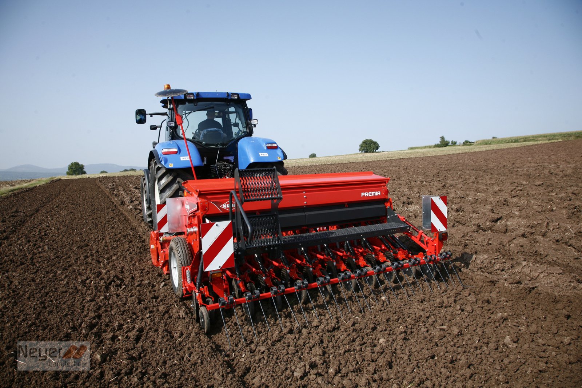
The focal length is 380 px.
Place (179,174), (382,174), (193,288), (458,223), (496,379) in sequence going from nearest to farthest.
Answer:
(496,379), (193,288), (179,174), (458,223), (382,174)

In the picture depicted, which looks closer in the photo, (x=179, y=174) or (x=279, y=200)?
(x=279, y=200)

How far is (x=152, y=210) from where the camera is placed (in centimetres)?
580

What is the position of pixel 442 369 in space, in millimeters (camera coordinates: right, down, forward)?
(1033, 1196, 2574)

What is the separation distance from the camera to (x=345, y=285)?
12.3 feet

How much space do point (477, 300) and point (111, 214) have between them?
7.90 metres

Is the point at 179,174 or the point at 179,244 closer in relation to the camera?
the point at 179,244

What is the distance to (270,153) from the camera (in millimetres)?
5121

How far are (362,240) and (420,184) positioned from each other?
229 inches

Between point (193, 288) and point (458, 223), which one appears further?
point (458, 223)

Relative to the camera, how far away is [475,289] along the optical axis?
12.4 feet

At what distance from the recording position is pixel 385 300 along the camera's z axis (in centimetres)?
365

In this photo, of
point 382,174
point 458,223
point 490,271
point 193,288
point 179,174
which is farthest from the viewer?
point 382,174

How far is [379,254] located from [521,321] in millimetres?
1479

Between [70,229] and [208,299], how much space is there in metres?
5.41

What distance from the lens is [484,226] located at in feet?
19.0

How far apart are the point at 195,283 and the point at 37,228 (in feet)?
19.1

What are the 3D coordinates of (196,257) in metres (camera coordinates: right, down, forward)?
(-0.85, 0.57, 3.39)

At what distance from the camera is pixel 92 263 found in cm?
514

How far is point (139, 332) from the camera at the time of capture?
326 centimetres

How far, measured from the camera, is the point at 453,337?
9.72 ft

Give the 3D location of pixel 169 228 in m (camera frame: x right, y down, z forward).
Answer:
(-1.31, 0.37, 4.06)

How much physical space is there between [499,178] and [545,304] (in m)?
6.74
